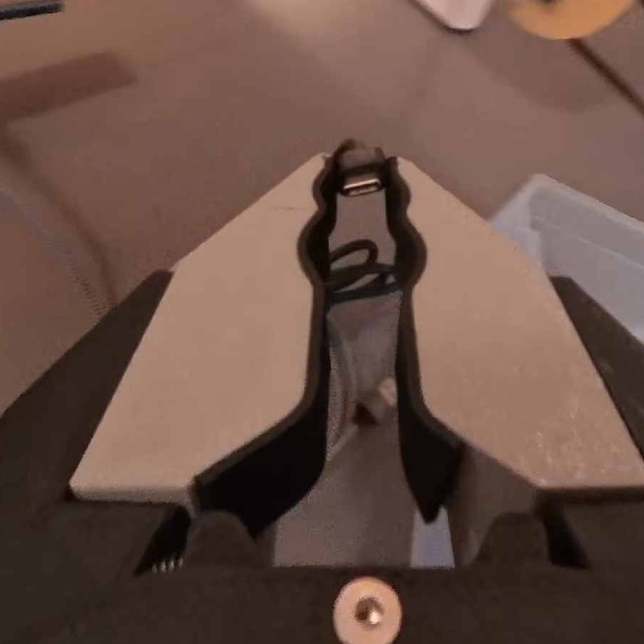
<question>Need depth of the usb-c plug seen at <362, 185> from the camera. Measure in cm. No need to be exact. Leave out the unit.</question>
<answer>13</answer>
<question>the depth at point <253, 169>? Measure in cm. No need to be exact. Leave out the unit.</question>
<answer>33</answer>
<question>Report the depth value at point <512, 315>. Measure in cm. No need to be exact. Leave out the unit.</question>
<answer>9</answer>
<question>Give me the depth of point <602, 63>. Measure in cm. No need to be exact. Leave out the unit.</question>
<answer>52</answer>
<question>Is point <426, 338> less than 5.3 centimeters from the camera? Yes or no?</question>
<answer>No.</answer>
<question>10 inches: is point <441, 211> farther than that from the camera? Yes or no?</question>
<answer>No.</answer>
